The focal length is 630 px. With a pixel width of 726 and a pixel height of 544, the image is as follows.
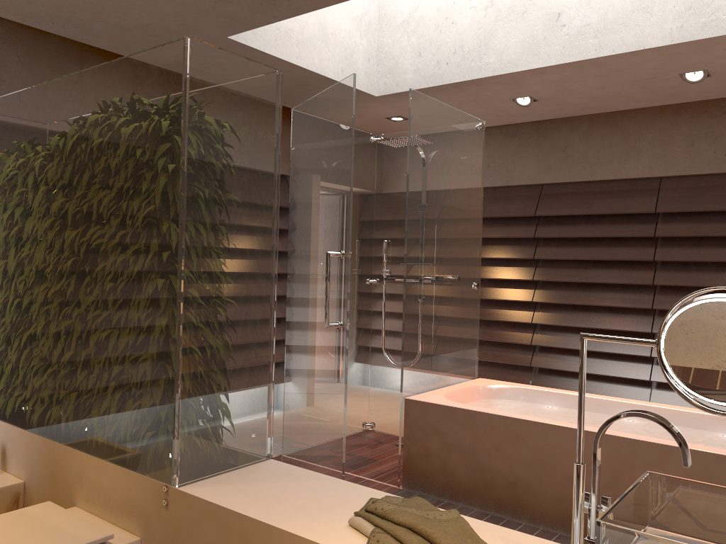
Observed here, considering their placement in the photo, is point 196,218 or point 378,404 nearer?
point 196,218

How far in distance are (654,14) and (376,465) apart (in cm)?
308

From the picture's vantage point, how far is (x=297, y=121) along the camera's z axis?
12.7ft

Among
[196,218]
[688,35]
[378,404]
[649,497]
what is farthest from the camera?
[378,404]

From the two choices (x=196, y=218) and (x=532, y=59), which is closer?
(x=196, y=218)

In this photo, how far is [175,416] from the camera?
1672 mm

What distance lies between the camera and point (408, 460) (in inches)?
135

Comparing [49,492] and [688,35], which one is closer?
[49,492]

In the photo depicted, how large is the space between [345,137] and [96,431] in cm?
195

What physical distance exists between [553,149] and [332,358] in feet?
10.5

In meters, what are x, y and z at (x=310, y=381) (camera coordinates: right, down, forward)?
(-0.30, 0.63, 3.62)

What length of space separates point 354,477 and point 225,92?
2.53m

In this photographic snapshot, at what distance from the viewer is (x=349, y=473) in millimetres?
3685

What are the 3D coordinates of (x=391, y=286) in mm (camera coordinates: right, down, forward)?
(210, 106, 4588)

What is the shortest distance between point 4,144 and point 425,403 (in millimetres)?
2286

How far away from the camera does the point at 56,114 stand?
2.08 meters

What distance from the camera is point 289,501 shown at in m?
1.60

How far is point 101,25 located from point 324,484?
115 inches

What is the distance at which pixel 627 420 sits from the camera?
11.3ft

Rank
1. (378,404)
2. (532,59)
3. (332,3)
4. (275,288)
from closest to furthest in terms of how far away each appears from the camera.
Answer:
(275,288) → (332,3) → (532,59) → (378,404)

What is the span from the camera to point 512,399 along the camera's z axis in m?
3.88

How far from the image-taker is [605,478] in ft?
9.18

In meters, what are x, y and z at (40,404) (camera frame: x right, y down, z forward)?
(-1.09, 0.45, 2.12)
